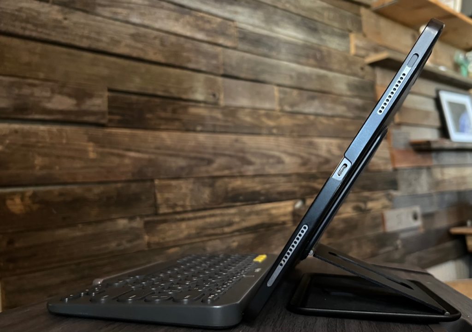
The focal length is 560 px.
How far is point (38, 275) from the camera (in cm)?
48.0
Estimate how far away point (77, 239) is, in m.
0.505
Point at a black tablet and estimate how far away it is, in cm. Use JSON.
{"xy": [349, 168], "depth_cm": 32.5}
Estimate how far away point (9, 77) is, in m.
0.476
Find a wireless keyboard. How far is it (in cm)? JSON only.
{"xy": [174, 292], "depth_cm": 34.1}
